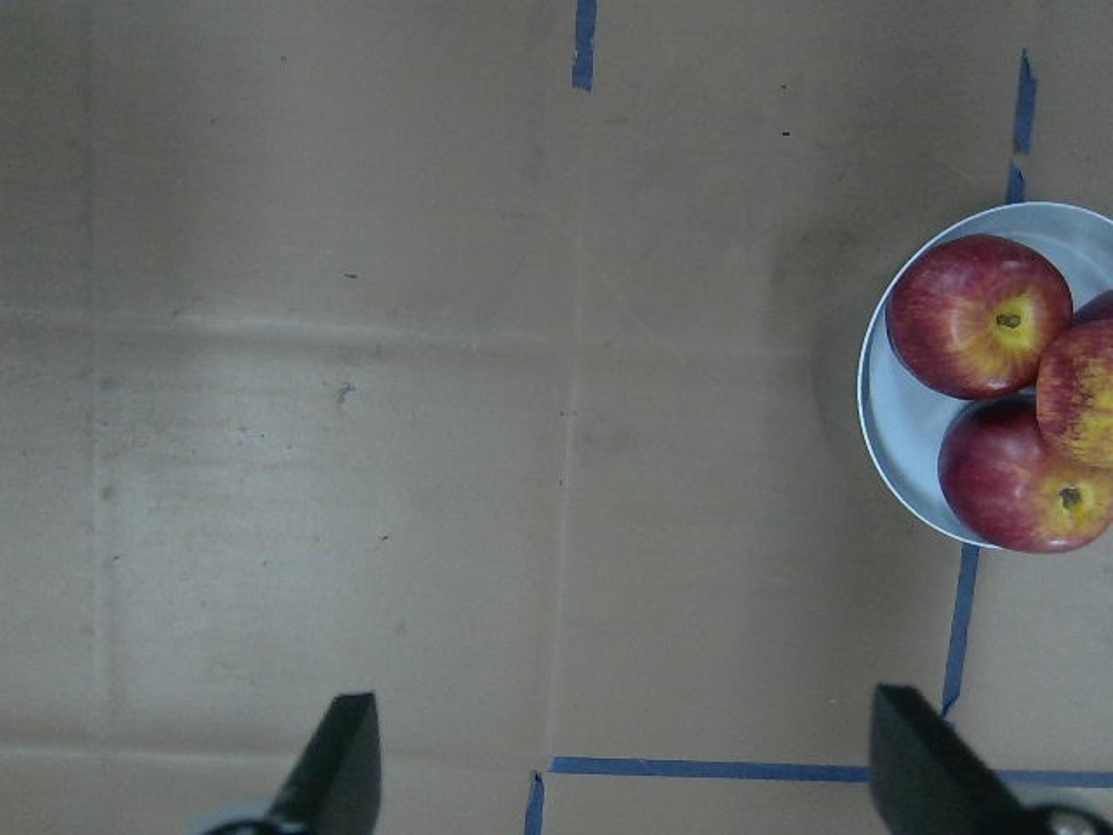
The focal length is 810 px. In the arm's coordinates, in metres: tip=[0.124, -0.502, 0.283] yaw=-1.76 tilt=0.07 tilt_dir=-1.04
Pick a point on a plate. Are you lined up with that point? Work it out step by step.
Plate: pixel (906, 418)
Spot straight below the gripper: (561, 495)
Gap right in the picture ≈ 0.186 m
Gap up in the picture ≈ 0.039 m
Picture right, in the arm's axes = (cos(yaw), sin(yaw)) = (cos(-1.76), sin(-1.76)) = (-0.188, -0.982)
Picture up, in the arm's axes = (-sin(yaw), cos(yaw)) = (0.982, -0.188)
Move = gap right · picture right + gap up · picture up = 0.186 · (-0.188, -0.982) + 0.039 · (0.982, -0.188) = (0.003, -0.190) m
New position = tip + move = (0.124, -0.502) + (0.003, -0.190) = (0.127, -0.692) m
Distance to move = √(0.003² + (-0.190)²) = 0.190 m
Lined up (within 0.02 m)? 0.190 ≥ 0.02, so no
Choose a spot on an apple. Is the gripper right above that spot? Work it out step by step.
Apple: pixel (979, 305)
Spot straight below the gripper: (561, 495)
Gap right in the picture ≈ 0.188 m
Gap up in the picture ≈ 0.093 m
Picture right, in the arm's axes = (cos(yaw), sin(yaw)) = (cos(-1.76), sin(-1.76)) = (-0.188, -0.982)
Picture up, in the arm's axes = (-sin(yaw), cos(yaw)) = (0.982, -0.188)
Move = gap right · picture right + gap up · picture up = 0.188 · (-0.188, -0.982) + 0.093 · (0.982, -0.188) = (0.056, -0.202) m
New position = tip + move = (0.124, -0.502) + (0.056, -0.202) = (0.180, -0.704) m
Distance to move = √(0.056² + (-0.202)²) = 0.210 m
Lined up (within 0.02 m)? 0.210 ≥ 0.02, so no
